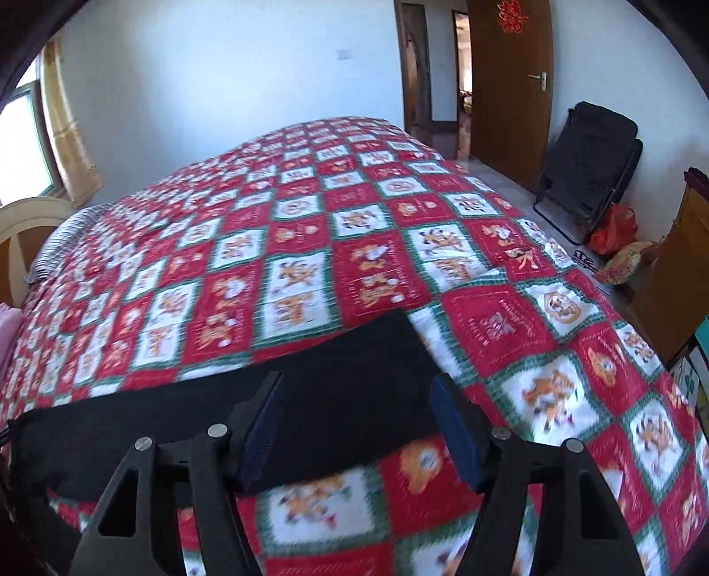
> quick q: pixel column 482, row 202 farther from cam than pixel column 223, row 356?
yes
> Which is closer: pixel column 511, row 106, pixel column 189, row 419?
pixel column 189, row 419
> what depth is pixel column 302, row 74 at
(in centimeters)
144.1 centimetres
